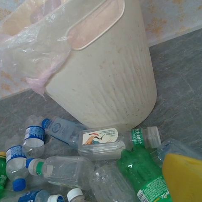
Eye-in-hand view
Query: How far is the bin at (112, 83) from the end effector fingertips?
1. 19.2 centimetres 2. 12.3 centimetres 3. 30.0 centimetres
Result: 1
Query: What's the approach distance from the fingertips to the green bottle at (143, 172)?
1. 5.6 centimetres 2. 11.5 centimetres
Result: 2
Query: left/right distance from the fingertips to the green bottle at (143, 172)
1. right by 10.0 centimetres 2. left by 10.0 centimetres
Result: 1
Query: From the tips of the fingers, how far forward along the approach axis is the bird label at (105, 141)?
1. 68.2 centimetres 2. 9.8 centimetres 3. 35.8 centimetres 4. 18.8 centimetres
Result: 4
